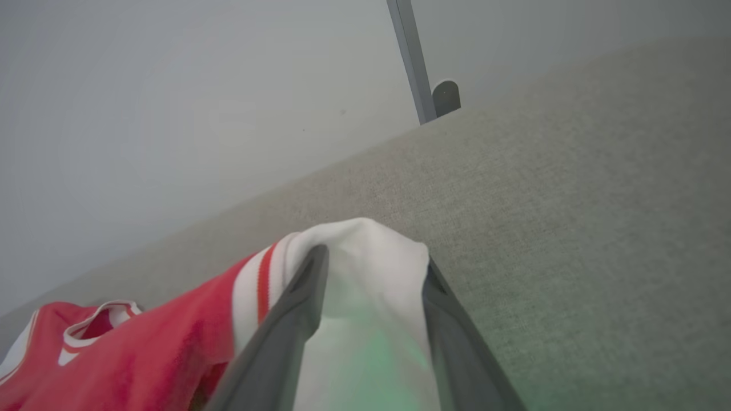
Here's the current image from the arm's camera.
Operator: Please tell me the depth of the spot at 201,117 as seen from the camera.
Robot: approximately 365 mm
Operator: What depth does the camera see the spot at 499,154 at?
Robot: approximately 227 mm
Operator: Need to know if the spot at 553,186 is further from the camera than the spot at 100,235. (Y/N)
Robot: N
